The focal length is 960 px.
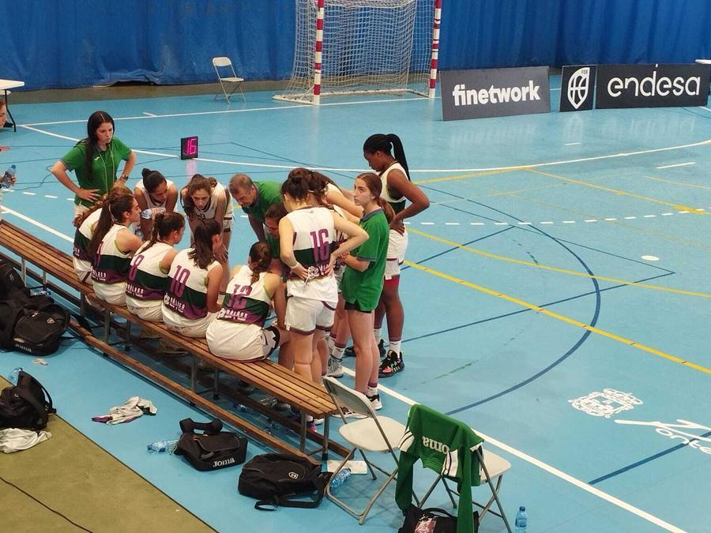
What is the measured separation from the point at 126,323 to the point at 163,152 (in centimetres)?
733

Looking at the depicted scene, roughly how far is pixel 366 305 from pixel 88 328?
2.79 m

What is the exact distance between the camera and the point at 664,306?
9477 mm

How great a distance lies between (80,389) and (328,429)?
6.71ft

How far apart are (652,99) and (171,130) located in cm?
1185

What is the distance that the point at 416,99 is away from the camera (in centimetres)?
2237

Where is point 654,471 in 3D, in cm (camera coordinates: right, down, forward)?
(198, 135, 635)

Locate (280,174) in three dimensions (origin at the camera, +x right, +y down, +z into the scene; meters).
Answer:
(-1.07, -1.32, 13.77)

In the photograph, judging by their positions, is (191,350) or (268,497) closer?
(268,497)

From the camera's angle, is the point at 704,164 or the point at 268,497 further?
the point at 704,164

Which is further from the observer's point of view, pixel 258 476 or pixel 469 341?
pixel 469 341

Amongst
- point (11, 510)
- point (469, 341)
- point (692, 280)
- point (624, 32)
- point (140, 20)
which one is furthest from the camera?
point (624, 32)

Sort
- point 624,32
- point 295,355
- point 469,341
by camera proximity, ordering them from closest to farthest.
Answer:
point 295,355
point 469,341
point 624,32

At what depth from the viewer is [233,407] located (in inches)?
272

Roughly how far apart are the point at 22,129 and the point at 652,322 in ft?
37.4

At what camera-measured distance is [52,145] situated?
585 inches

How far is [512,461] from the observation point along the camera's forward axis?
639 centimetres

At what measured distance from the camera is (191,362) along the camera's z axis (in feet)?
24.7

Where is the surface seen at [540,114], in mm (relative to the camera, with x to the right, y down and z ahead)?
(4046, -3312, 20996)

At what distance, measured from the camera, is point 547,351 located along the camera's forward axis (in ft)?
27.0

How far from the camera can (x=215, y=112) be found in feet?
62.7

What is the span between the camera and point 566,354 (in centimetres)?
819

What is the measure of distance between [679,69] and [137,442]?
1961 cm
